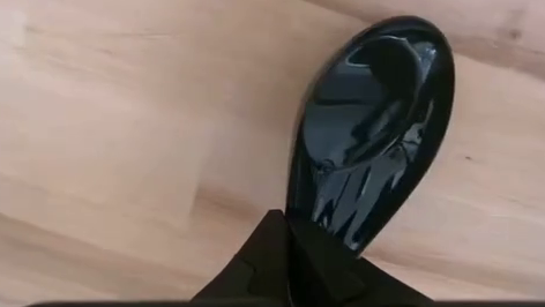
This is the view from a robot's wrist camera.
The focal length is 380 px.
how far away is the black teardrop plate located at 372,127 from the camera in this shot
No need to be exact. 0.10 m
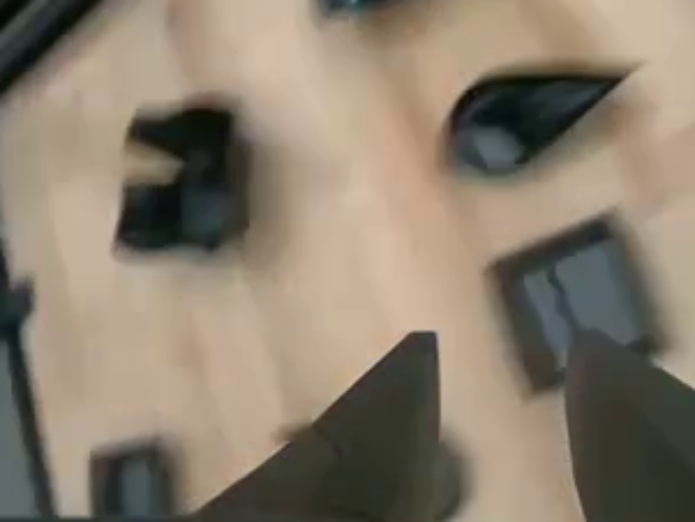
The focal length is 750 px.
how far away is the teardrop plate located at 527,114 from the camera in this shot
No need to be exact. 0.33 m
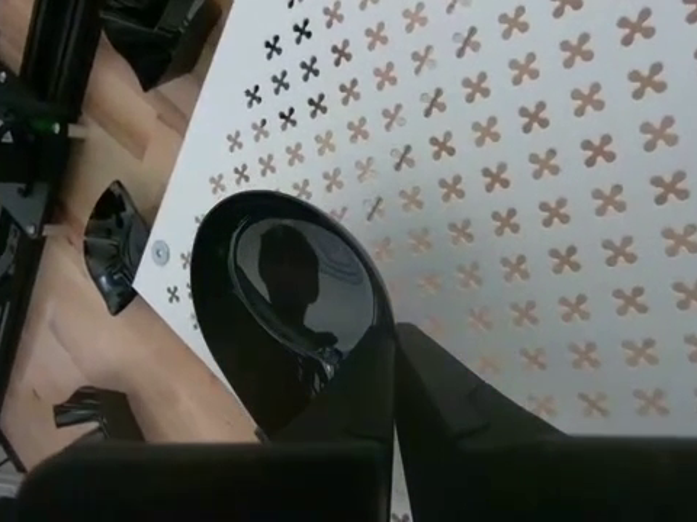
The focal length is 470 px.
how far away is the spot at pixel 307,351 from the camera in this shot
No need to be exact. 0.13 m
